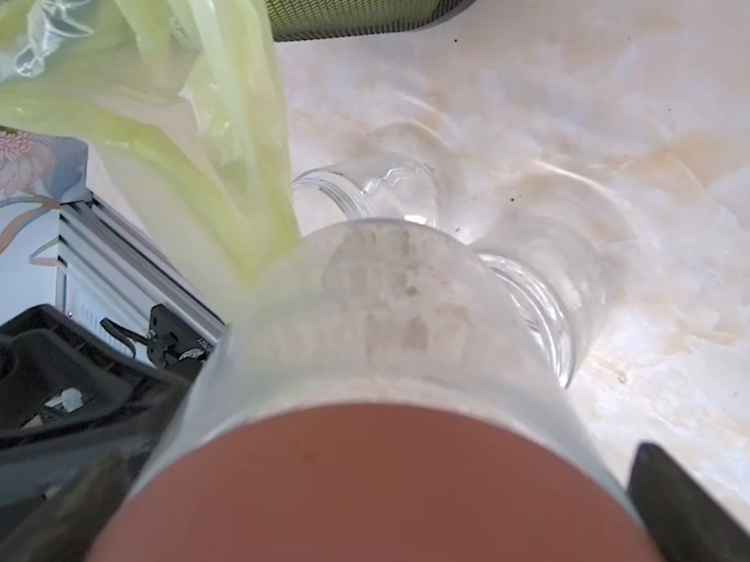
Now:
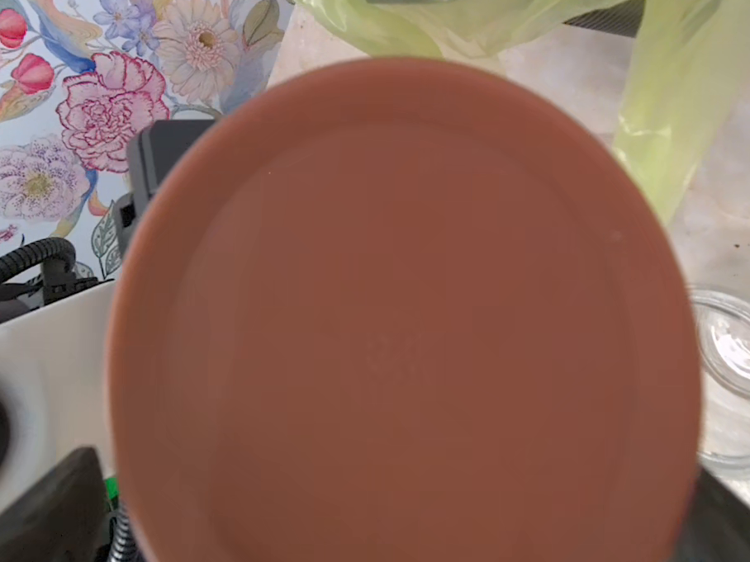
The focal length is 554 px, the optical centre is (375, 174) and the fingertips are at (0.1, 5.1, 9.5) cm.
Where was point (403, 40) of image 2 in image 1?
[65, 113]
